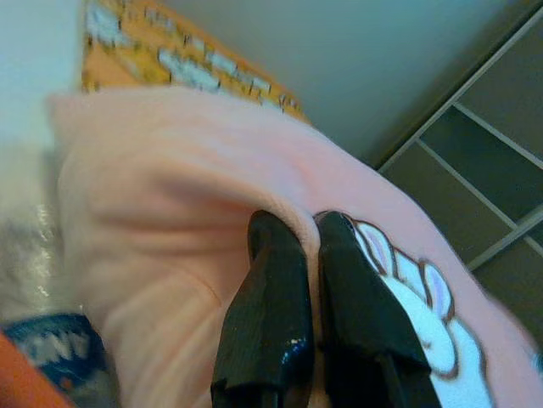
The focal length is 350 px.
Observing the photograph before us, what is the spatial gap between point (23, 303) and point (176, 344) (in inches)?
7.39

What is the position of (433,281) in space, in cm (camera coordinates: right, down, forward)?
(6.3, 3.0, 13.6)

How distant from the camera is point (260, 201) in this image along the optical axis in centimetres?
9.9

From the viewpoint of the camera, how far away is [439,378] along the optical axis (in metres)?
0.092

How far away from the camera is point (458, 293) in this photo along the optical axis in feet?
0.468

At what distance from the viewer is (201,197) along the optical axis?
0.374 ft

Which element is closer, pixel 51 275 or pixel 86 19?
pixel 51 275

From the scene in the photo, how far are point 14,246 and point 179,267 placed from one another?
0.678ft

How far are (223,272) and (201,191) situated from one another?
27mm

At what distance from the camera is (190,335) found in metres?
0.106

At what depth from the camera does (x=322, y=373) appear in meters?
0.068

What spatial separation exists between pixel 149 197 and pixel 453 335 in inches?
4.55

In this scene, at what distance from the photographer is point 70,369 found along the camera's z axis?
185mm

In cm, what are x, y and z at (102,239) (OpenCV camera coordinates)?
(-7.1, 1.4, 14.3)

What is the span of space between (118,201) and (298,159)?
0.078 m

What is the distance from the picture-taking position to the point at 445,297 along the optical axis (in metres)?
0.133

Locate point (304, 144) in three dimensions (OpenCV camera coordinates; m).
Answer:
(0.015, -0.031, 0.178)

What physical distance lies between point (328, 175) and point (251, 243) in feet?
0.271

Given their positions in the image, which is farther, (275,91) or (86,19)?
(275,91)

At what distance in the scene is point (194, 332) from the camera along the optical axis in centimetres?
10.6

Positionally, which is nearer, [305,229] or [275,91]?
[305,229]

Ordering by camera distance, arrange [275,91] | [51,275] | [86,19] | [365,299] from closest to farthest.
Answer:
[365,299] → [51,275] → [86,19] → [275,91]

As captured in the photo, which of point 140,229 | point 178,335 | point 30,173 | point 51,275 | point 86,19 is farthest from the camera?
point 86,19
